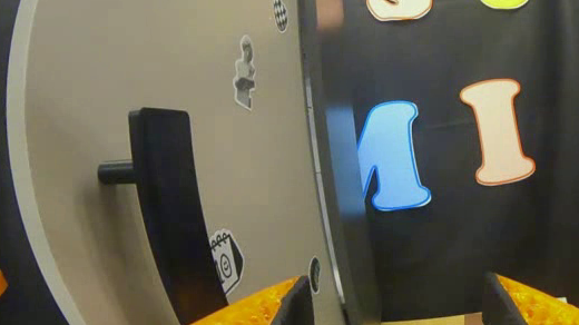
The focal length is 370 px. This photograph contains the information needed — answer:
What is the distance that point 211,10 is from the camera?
9.05 inches

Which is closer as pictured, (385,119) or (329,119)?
(329,119)

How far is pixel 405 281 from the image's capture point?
0.77m

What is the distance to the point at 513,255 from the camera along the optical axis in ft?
2.25

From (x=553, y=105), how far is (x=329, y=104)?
612 millimetres

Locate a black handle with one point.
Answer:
[170,214]

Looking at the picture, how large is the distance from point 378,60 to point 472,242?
1.800ft

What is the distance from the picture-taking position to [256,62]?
30.3 cm

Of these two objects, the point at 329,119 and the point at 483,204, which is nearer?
the point at 329,119

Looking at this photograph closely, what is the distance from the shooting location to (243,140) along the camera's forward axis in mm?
273

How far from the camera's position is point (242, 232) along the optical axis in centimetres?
25.4

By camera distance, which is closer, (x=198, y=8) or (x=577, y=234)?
(x=198, y=8)

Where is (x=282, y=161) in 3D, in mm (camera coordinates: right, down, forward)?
(-7, 0, 342)

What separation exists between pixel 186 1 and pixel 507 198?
0.78 m

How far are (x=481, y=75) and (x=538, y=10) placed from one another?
10.56 inches

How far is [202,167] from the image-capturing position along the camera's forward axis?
21.8 cm

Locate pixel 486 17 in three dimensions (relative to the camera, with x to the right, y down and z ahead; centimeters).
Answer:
(47.3, -41.7, 71.8)

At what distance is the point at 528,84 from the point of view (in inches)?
26.65
